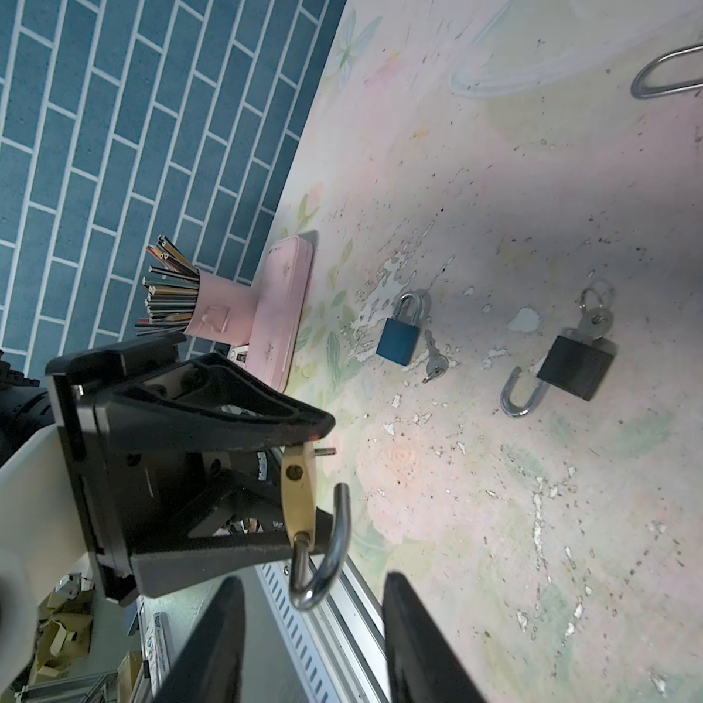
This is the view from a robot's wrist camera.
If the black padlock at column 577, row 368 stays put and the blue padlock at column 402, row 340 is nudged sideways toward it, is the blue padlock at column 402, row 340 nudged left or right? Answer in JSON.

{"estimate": "right"}

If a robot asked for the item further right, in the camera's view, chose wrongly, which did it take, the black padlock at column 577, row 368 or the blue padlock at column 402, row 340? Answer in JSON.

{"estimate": "the blue padlock"}

